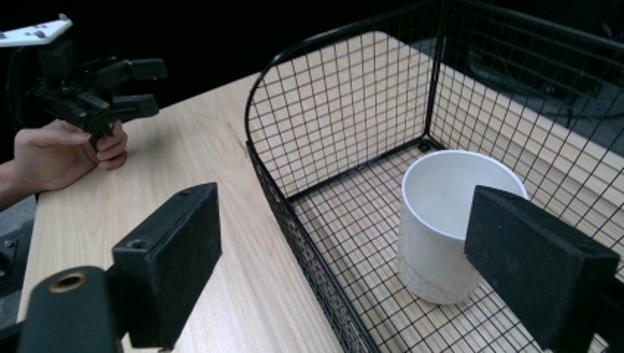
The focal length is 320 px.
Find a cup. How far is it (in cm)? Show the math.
Location: (443, 221)
Edges: (406, 287), (484, 154)
Apparent size = √((484 - 406)² + (287 - 154)²) = 154 px
Physical size ≈ 11.9 cm
Distance from the camera = focal length · physical size / apparent size = 320 · 11.9 / 154 = 24.7 cm
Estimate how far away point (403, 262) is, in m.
0.242
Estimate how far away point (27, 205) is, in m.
1.384
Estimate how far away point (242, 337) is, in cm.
26.1
